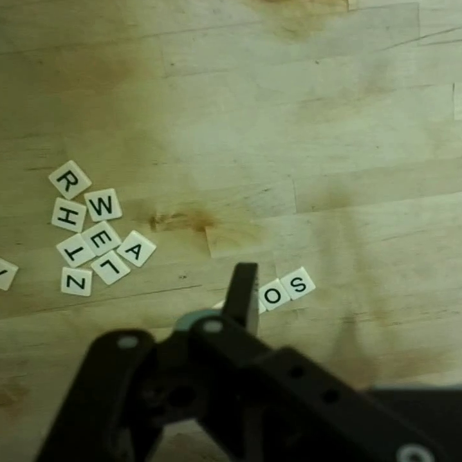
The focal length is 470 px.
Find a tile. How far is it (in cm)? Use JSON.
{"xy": [69, 179], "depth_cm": 28.9}
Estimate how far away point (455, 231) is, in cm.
31.9
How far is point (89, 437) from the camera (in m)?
0.081
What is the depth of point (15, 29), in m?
0.262
